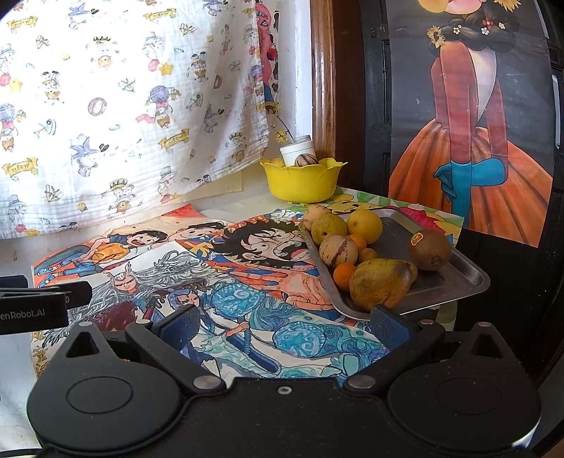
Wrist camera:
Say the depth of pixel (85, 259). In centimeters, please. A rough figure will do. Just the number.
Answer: 34
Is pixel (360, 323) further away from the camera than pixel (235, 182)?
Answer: no
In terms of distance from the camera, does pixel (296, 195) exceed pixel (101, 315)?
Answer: yes
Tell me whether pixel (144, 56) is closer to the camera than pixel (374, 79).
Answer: yes
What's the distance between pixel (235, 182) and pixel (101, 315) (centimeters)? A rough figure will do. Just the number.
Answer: 51
